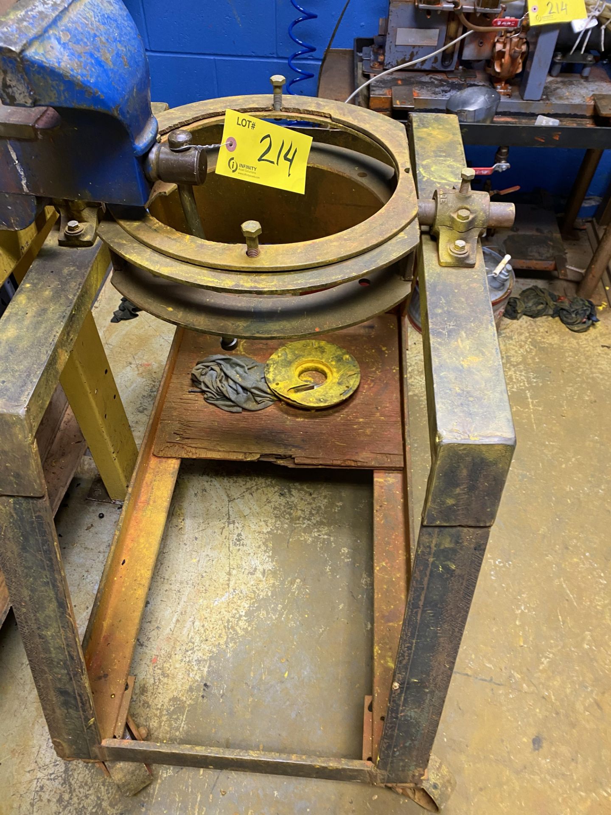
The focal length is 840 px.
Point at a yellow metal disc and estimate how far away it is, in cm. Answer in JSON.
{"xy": [313, 373], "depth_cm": 188.5}
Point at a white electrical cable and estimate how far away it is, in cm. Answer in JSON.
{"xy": [408, 64], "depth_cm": 205.8}
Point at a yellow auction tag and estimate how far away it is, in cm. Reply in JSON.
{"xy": [263, 153], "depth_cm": 131.3}
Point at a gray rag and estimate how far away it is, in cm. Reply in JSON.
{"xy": [233, 383], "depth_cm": 183.9}
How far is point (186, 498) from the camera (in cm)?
194.2
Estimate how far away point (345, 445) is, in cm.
175.9
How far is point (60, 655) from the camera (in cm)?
129.5
